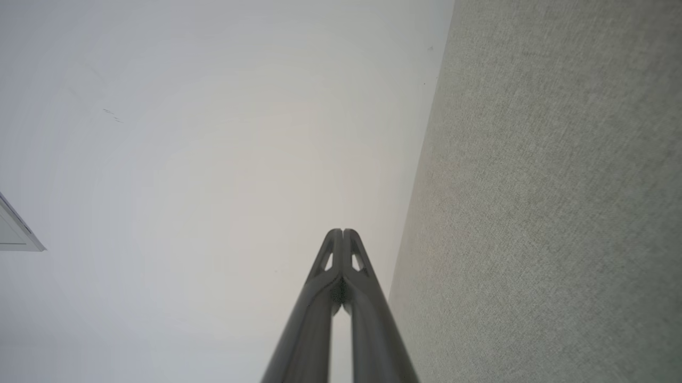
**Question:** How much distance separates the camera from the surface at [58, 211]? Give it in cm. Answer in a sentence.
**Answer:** The surface at [58, 211] is at a depth of 50.9 cm.

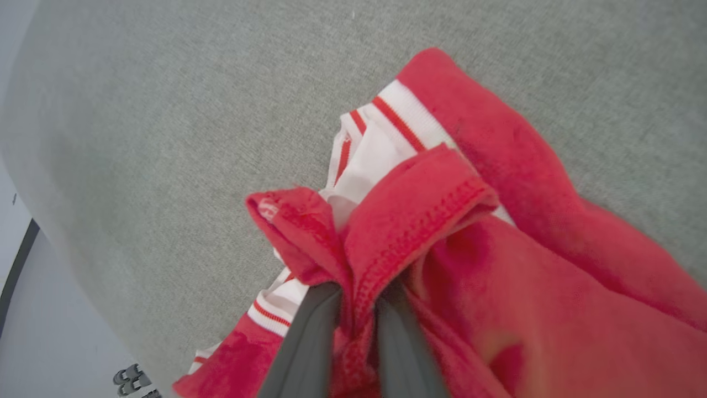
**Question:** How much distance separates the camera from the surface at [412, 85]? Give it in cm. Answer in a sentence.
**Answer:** The surface at [412, 85] is at a depth of 9.8 cm.

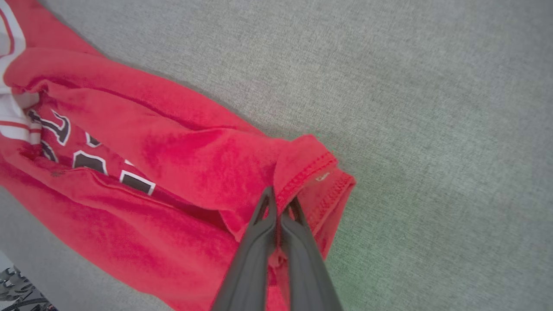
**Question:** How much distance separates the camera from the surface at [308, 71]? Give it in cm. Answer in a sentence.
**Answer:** The surface at [308, 71] is at a depth of 14.4 cm.

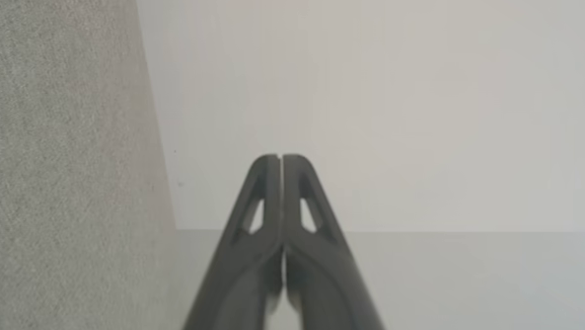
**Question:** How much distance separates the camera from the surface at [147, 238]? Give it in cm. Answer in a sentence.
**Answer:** The surface at [147, 238] is at a depth of 43.4 cm.

